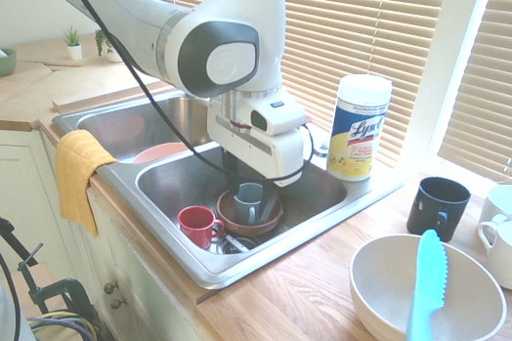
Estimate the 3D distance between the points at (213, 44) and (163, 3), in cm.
11.7
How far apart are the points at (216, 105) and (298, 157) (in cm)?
17.0
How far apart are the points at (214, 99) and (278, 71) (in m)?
0.134
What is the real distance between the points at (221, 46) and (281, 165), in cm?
17.7
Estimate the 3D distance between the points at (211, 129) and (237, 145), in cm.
7.5
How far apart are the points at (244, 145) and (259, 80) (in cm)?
11.2
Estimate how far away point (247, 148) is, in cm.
58.3
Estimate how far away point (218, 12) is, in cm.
42.4
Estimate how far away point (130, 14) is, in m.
0.464
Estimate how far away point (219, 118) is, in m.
0.624
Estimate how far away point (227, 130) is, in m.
0.613
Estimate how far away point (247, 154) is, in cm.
58.9
